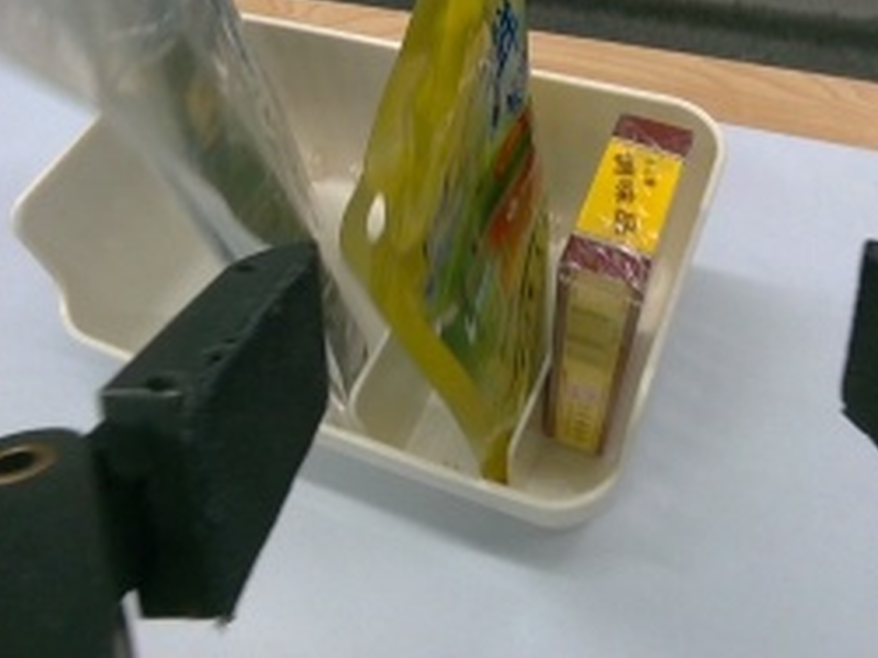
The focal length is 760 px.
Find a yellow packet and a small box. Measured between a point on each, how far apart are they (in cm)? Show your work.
Yellow packet: pixel (445, 211), depth ≈ 16.7 cm
Small box: pixel (603, 271), depth ≈ 19.8 cm
Offset across the image ≈ 4.0 cm
Depth offset = 19.8 − 16.7 = 3.1 cm
Distance = √(offset across the image² + depth offset²) = √(4.0² + 3.1²) = 5.1 cm
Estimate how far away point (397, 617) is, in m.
0.263
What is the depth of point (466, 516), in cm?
28.1
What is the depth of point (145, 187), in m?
0.318
